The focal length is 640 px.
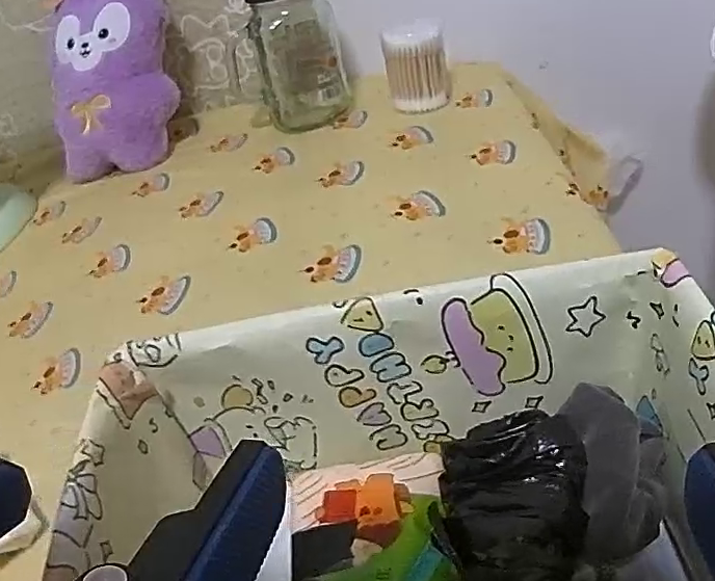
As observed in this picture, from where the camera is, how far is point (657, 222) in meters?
0.789

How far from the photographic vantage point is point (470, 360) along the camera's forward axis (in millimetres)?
208

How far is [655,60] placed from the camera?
65.6cm

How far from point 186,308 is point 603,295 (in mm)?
273

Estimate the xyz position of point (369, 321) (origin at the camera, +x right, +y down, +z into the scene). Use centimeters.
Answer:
(0.4, 1.0, 20.2)

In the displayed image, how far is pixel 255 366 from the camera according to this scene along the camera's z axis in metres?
0.209

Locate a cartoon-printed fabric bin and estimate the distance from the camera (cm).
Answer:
[448,342], 20.5 cm

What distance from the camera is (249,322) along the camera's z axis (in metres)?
0.206

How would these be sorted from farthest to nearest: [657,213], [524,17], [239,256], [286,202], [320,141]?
[657,213], [524,17], [320,141], [286,202], [239,256]

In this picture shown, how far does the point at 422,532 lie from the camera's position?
183 mm

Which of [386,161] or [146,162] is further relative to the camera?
[146,162]

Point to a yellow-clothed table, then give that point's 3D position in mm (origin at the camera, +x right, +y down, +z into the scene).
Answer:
(302, 238), at (-37, -34, 429)

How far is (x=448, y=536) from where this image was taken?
0.178 metres

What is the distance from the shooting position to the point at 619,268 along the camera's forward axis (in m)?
0.195

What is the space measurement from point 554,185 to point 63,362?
1.135 ft

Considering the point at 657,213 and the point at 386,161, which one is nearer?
the point at 386,161

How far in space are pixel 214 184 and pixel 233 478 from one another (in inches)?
17.83

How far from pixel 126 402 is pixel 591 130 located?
25.91 inches

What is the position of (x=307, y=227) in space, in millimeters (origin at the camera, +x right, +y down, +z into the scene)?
(-35, -43, 439)

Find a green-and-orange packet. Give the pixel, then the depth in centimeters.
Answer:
[386, 571], 17.6 centimeters
